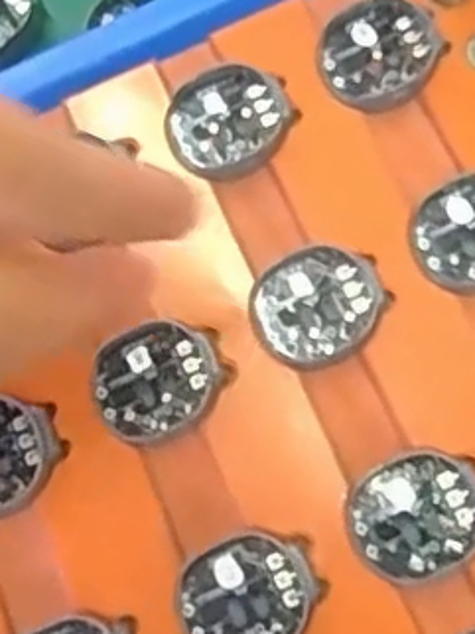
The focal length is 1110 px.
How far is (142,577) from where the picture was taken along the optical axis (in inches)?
9.77

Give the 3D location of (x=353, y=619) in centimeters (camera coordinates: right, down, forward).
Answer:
(2.4, 6.3, 23.9)

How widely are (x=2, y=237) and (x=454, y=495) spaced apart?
115 mm

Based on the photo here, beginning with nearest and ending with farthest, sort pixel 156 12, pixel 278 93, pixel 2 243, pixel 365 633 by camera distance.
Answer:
pixel 2 243, pixel 365 633, pixel 278 93, pixel 156 12

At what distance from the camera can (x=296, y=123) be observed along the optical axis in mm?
264

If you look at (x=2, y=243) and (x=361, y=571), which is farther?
(x=361, y=571)

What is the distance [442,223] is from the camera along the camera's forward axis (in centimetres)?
25.0

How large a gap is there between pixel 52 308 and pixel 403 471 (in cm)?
9.3

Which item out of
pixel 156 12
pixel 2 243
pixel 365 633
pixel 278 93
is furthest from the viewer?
pixel 156 12

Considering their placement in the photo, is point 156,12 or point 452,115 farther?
point 156,12

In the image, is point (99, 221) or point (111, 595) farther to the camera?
point (111, 595)

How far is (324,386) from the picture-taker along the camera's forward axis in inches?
9.92

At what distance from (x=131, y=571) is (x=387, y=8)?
144mm

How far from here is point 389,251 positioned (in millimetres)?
256

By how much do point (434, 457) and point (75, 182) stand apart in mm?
105

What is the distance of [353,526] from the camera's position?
0.790ft

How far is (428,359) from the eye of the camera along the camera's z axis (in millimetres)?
250

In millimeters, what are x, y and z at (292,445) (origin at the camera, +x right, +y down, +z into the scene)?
(12, 28, 249)

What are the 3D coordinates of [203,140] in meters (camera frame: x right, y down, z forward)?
(-0.008, -0.042, 0.263)

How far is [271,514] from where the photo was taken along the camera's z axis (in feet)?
0.805

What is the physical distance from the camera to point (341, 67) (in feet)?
0.860

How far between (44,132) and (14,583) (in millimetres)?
117

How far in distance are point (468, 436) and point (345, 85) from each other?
86mm
